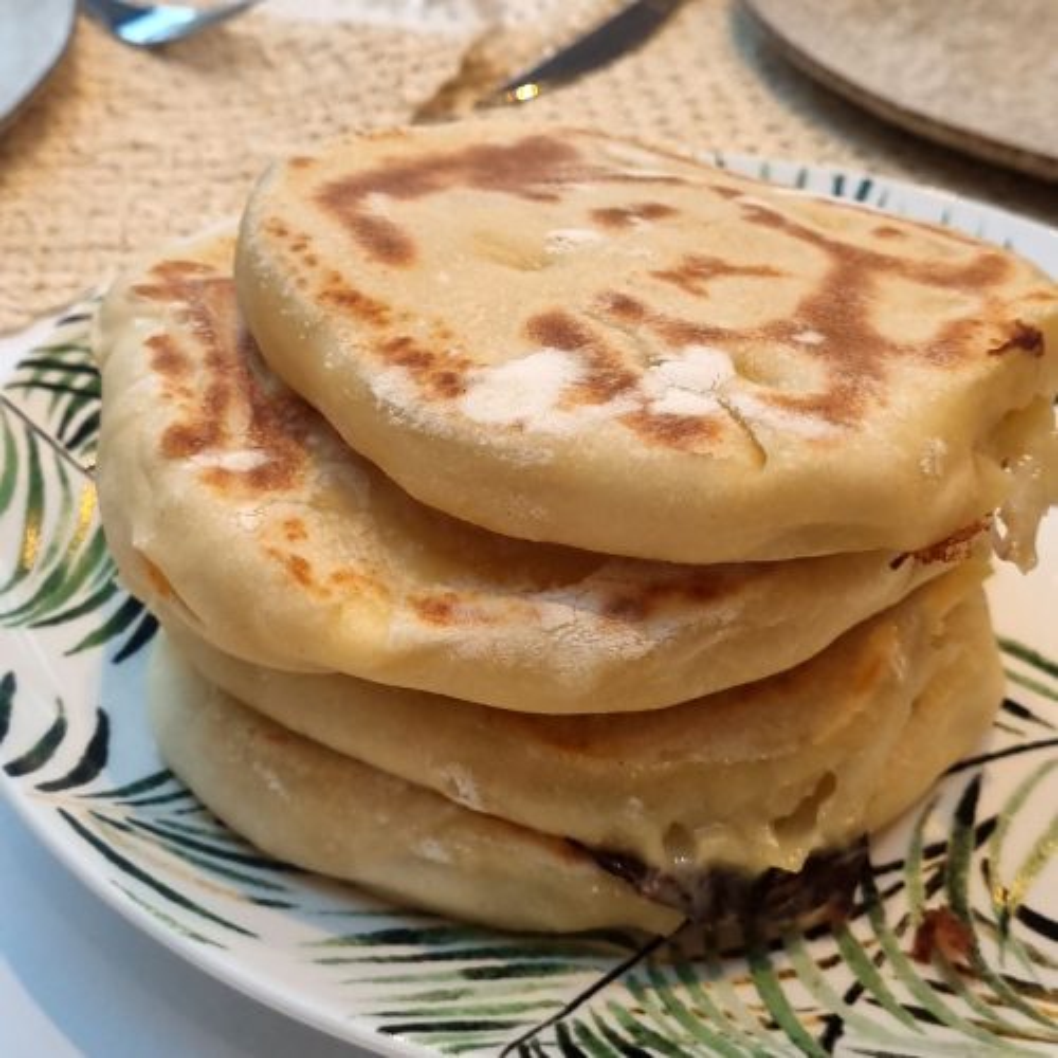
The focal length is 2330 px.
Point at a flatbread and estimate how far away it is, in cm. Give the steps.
Location: (390, 557)
Edge pixels: (104, 430), (790, 665)
Apparent size = √((790 − 104)² + (665 − 430)²) = 725 px
Actual size ≈ 10.5 cm
Distance from the camera = focal length × actual size / apparent size = 2330 × 10.5 / 725 = 33.7 cm
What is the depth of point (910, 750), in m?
0.367
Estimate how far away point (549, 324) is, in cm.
34.9
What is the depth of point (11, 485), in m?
0.424
